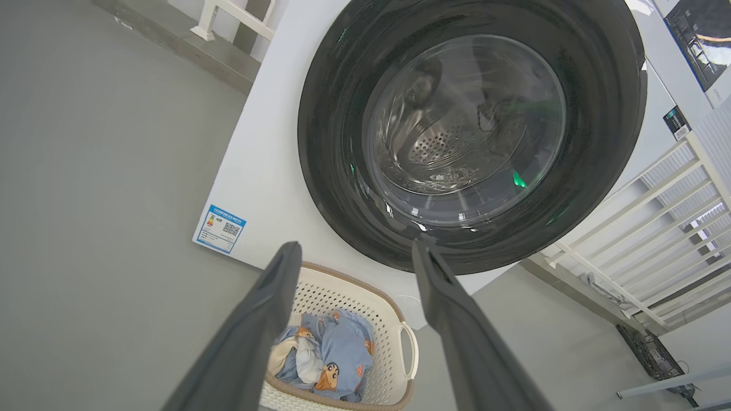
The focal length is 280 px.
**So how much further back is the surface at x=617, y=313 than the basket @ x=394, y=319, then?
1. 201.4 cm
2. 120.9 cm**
2

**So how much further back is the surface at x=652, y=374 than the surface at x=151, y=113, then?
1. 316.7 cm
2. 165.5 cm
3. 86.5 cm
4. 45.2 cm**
3

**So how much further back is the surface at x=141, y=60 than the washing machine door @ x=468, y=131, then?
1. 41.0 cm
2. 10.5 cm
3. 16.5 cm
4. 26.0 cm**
1

